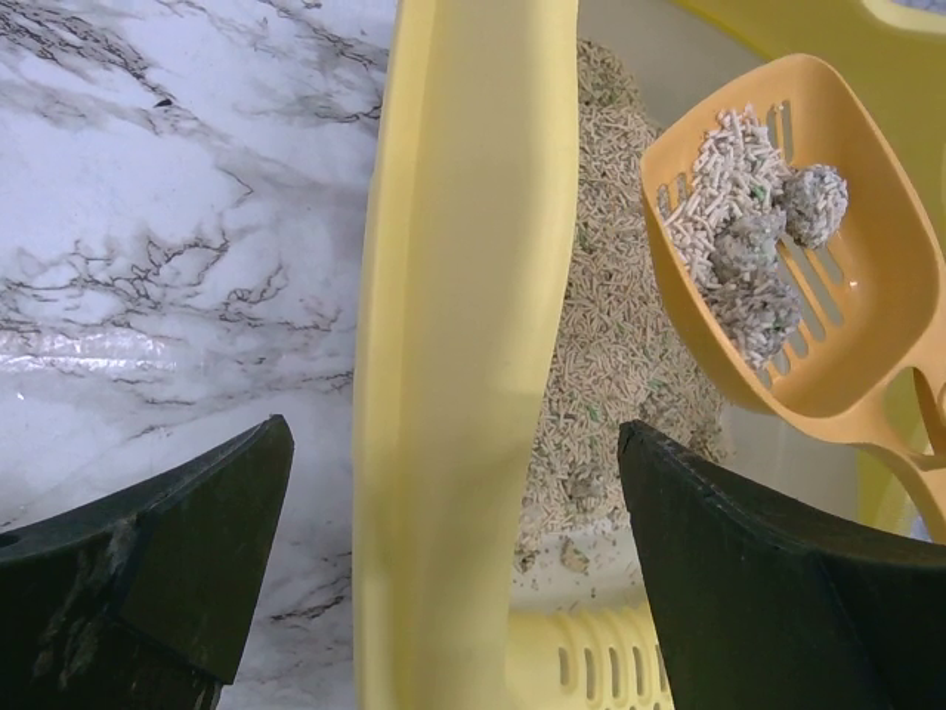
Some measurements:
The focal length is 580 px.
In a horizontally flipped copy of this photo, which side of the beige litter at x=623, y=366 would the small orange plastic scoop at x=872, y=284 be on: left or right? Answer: left
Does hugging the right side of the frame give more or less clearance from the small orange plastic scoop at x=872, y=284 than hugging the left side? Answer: less
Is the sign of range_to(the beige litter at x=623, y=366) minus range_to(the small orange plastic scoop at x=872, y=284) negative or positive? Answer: positive
